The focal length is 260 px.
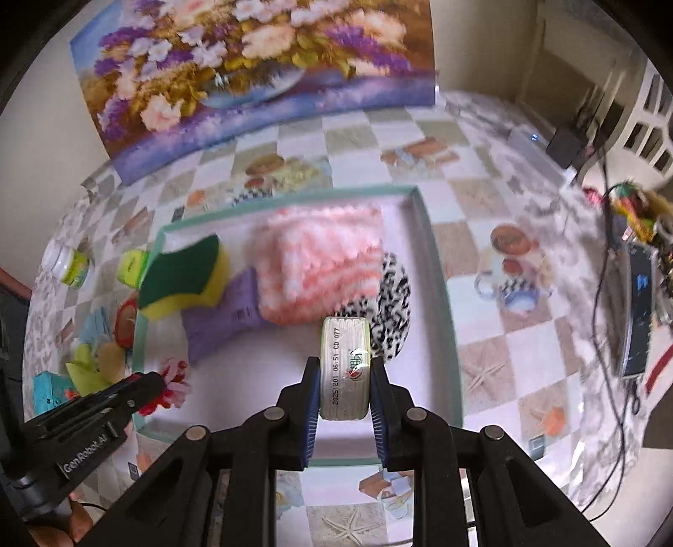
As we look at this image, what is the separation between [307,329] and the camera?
216 millimetres

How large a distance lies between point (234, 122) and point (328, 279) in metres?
0.330

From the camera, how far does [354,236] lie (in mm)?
195

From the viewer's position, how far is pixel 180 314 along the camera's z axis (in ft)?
0.777

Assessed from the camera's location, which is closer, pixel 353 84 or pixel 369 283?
pixel 369 283

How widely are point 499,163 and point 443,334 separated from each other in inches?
10.36

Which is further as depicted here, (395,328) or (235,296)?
(235,296)

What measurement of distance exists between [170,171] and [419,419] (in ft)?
1.581

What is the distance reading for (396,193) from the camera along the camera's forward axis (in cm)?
24.3

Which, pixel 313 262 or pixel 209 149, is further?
pixel 209 149

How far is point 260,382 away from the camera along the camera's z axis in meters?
0.201

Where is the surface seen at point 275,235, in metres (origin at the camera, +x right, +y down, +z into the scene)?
(-0.043, -0.028, 0.181)

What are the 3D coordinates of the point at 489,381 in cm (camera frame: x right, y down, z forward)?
(13.2, 9.0, 18.0)

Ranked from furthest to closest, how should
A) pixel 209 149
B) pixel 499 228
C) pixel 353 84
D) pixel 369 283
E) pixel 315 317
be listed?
pixel 209 149, pixel 353 84, pixel 499 228, pixel 315 317, pixel 369 283

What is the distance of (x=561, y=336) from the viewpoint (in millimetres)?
183

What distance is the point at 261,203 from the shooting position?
252 millimetres

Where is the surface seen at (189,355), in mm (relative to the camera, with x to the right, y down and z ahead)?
(-143, 76, 212)

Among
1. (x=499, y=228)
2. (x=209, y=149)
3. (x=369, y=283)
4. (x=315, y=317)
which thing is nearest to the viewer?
(x=369, y=283)

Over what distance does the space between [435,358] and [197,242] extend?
24.7 cm

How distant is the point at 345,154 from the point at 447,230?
15.8 cm

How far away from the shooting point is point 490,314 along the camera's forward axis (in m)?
0.205

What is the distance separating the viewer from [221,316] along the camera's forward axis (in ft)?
0.673

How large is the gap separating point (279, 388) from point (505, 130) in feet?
1.605
